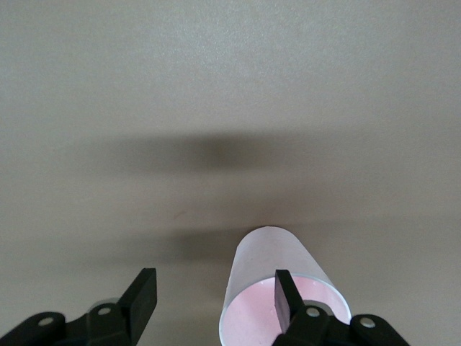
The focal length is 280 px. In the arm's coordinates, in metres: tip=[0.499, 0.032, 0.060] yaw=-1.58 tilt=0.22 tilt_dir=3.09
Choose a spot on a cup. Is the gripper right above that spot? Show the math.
Cup: pixel (268, 269)
Spot straight below the gripper: (220, 228)
Gap right in the image ≈ 0.031 m
Gap up in the image ≈ 0.010 m (measured parallel to the ground, though from here the point appears below the landing spot)
Image right, in the arm's axes = (cos(yaw), sin(yaw)) = (cos(-1.58), sin(-1.58)) = (-0.009, -1.000)
Image up, in the arm's axes = (-sin(yaw), cos(yaw)) = (1.000, -0.009)
Move = gap right × image right + gap up × image up = 0.031 × (-0.009, -1.000) + 0.010 × (1.000, -0.009) = (0.010, -0.031) m
Target = tip + move = (0.499, 0.032) + (0.010, -0.031) = (0.509, 0.001) m
Length of the move = √(0.010² + (-0.031)²) = 0.033 m
Lined up (within 0.02 m)? 0.033 ≥ 0.02, so no
